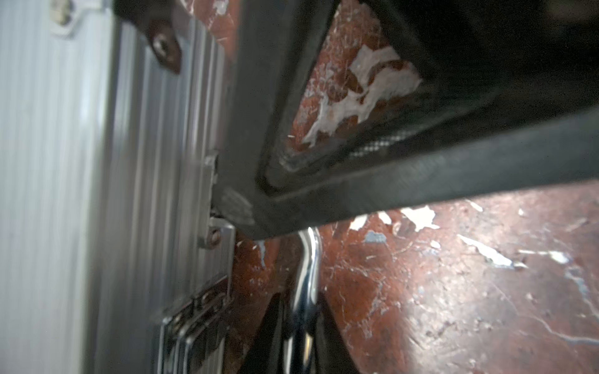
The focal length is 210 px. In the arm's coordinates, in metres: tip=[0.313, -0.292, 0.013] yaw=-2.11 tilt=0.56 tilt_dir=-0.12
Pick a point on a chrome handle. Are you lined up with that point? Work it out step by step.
Chrome handle: at (306, 275)
Spot straight below the gripper: (298, 304)
Error right in the picture ≈ 0.006 m
Error up in the picture ≈ 0.017 m
Picture right, in the arm's axes = (cos(yaw), sin(yaw)) = (cos(-2.11), sin(-2.11)) = (-0.513, -0.858)
Picture up, in the arm's axes = (-sin(yaw), cos(yaw)) = (0.858, -0.513)
Move = error right * picture right + error up * picture up = 0.006 * (-0.513, -0.858) + 0.017 * (0.858, -0.513) = (0.012, -0.014) m
New position = tip + move = (0.313, -0.292) + (0.012, -0.014) = (0.325, -0.306) m
Distance to move = sqrt(0.012^2 + (-0.014)^2) = 0.018 m
Lined up (within 0.02 m)? 0.018 < 0.02, so yes
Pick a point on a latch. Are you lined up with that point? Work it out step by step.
Latch: at (194, 311)
Spot straight below the gripper: (298, 304)
Error right in the picture ≈ -0.031 m
Error up in the picture ≈ 0.007 m, after correcting for the viewing angle (in raw pixels, the point is below the landing spot)
Picture right, in the arm's axes = (cos(yaw), sin(yaw)) = (cos(-2.11), sin(-2.11)) = (-0.513, -0.858)
Picture up, in the arm's axes = (-sin(yaw), cos(yaw)) = (0.858, -0.513)
Move = error right * picture right + error up * picture up = -0.031 * (-0.513, -0.858) + 0.007 * (0.858, -0.513) = (0.022, 0.023) m
New position = tip + move = (0.313, -0.292) + (0.022, 0.023) = (0.335, -0.269) m
Distance to move = sqrt(0.022^2 + 0.023^2) = 0.032 m
Lined up (within 0.02 m)? 0.032 >= 0.02, so no
